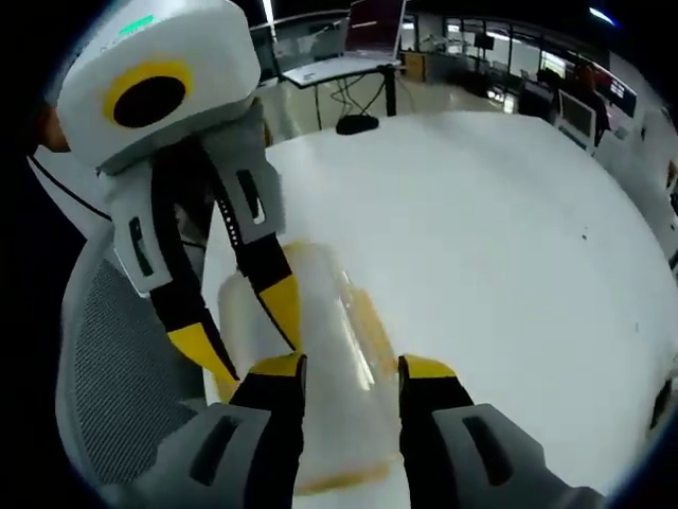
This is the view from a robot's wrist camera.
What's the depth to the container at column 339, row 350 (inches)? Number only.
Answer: 7.7
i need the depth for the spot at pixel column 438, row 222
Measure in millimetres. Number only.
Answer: 267
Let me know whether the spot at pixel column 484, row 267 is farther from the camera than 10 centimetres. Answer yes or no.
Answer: Yes.
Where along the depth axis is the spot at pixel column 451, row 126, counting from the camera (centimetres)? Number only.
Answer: 44.1
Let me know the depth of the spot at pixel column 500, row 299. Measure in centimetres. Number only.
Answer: 19.7
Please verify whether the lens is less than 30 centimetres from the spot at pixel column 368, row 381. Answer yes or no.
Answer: Yes.
